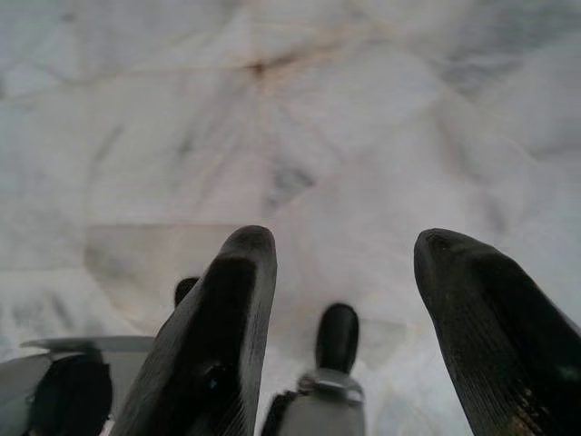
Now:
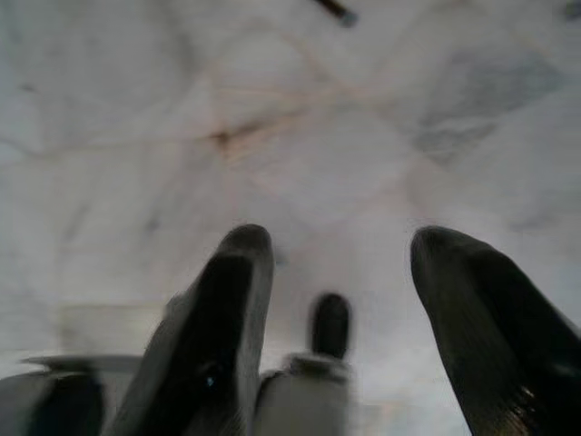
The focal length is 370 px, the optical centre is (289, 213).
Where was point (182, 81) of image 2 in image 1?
[220, 16]
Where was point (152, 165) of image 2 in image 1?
[187, 94]
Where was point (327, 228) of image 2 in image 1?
[357, 151]
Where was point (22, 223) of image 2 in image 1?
[52, 146]
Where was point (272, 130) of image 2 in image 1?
[307, 61]
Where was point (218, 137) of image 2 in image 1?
[254, 68]
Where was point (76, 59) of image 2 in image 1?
out of view
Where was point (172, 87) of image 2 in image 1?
[209, 22]
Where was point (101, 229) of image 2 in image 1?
[132, 153]
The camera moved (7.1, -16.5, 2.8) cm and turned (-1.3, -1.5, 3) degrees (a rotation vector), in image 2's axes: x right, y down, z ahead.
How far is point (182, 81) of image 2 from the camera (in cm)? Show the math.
In image 1: (220, 16)
Lens distortion: small
Corrected for the turn = (220, 16) rotated by (1.3, 1.5, -3) degrees = (219, 10)
Disparity in y = 10 - 81 = -71 px
Pixels from centre = 10 - 213 = -203 px
Depth = (focal length * move down - pixels from centre * move ahead) / disparity = (370 * (-16.5) - (-203) * 2.8) / (-71) = (-6105 - (-568.4)) / (-71) = -5536.6 / (-71) = 78.0 cm
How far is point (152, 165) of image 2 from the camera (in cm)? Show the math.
In image 1: (187, 94)
Lens distortion: small
Corrected for the turn = (187, 94) rotated by (1.3, 1.5, -3) degrees = (190, 91)
Disparity in y = 91 - 165 = -74 px
Pixels from centre = 91 - 213 = -122 px
Depth = (focal length * move down - pixels from centre * move ahead) / disparity = (370 * (-16.5) - (-122) * 2.8) / (-74) = (-6105 - (-341.6)) / (-74) = -5763.4 / (-74) = 77.9 cm
